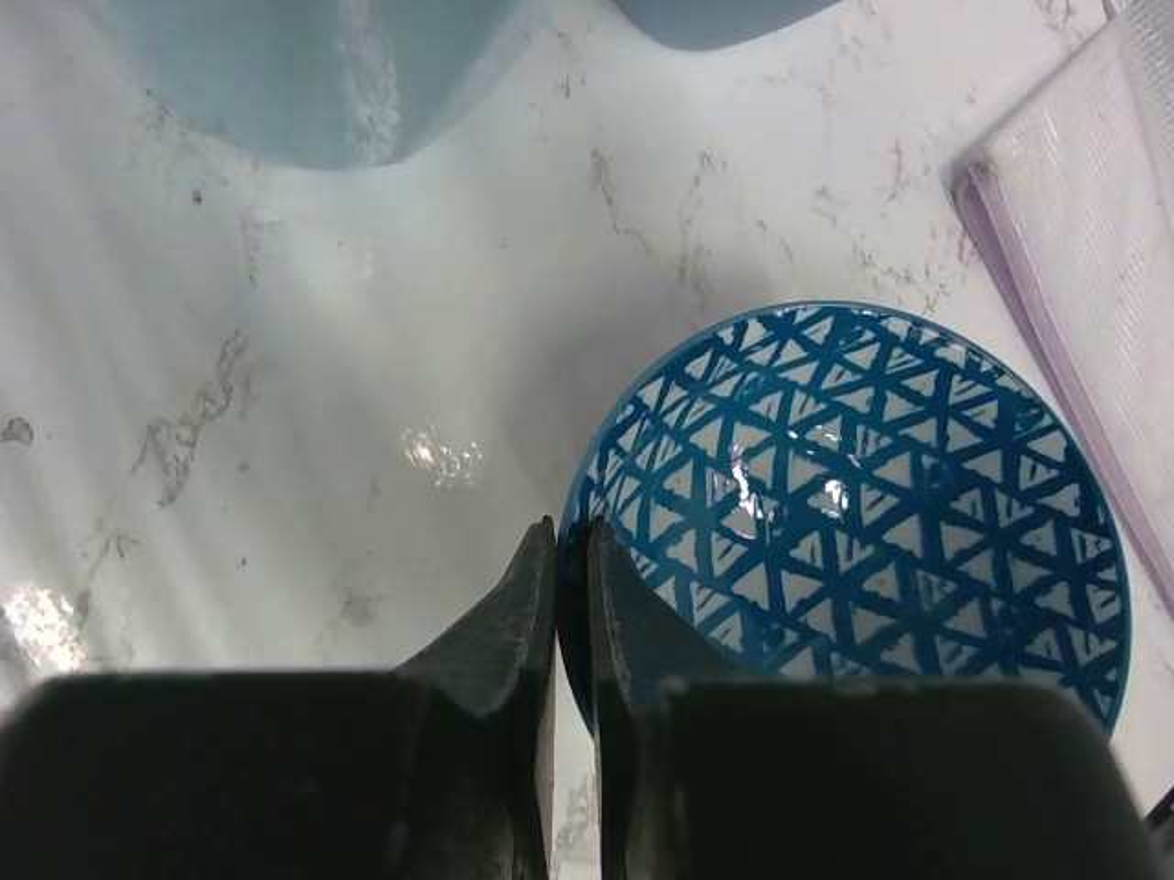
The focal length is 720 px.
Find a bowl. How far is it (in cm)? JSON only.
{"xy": [841, 490], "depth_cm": 18.5}
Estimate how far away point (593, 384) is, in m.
0.18
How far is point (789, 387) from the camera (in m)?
0.17
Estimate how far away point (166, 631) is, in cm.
15.3
